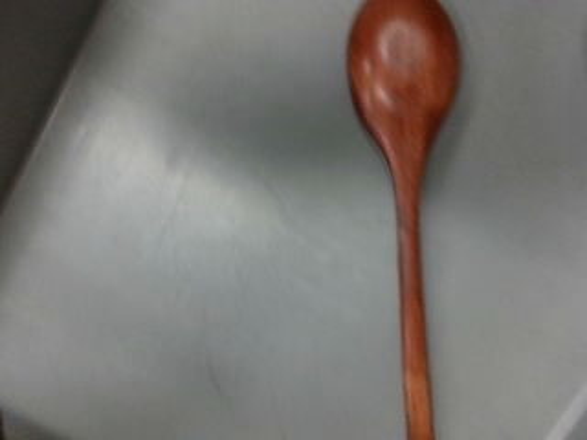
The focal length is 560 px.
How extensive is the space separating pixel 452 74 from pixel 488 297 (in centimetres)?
9.4

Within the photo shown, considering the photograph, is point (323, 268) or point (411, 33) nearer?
point (411, 33)

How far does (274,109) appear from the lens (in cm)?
22.2

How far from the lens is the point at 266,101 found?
0.222 m

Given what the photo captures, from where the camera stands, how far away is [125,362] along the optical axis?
0.240 m

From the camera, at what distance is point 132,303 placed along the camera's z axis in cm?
23.6

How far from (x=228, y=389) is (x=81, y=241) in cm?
8.8

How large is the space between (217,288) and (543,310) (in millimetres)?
138

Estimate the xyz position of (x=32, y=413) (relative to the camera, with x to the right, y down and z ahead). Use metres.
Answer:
(-0.117, 0.084, 0.244)

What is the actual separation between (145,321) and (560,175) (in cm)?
18.1

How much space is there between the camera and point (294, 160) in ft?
0.742

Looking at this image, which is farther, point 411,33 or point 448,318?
point 448,318

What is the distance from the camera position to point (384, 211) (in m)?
0.230

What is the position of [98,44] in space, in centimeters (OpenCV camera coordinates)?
(-7.9, -6.7, 21.7)

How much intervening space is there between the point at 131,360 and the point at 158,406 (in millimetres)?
24

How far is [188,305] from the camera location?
0.775ft

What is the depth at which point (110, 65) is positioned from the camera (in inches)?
8.60

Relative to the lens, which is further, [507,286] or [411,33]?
[507,286]

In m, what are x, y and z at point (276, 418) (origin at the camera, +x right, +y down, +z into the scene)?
(-0.012, 0.087, 0.245)

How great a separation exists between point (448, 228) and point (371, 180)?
0.124ft

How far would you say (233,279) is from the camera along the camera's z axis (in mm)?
235
